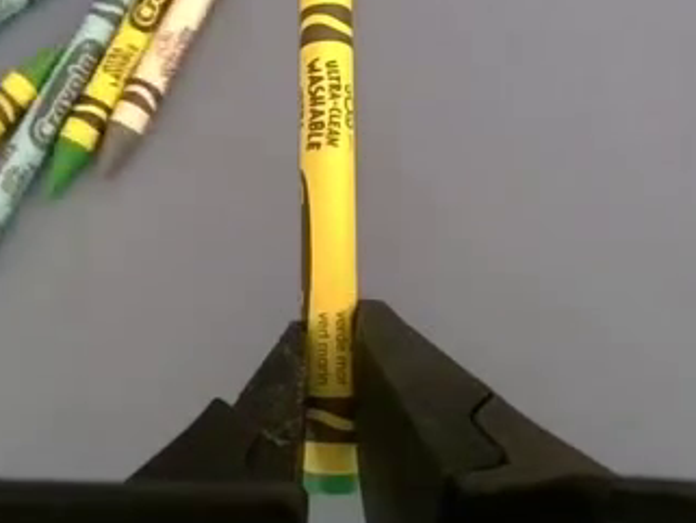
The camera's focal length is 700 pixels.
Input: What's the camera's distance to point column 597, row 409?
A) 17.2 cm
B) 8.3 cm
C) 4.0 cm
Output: A)
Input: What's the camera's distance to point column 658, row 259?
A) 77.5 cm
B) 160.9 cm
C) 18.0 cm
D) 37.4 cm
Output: C)
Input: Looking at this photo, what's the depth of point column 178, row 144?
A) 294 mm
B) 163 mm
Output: B)
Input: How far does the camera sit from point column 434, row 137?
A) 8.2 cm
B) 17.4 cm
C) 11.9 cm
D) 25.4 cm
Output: B)
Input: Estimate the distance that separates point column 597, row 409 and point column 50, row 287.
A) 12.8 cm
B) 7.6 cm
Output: A)
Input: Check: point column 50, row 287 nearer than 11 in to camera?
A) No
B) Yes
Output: B)
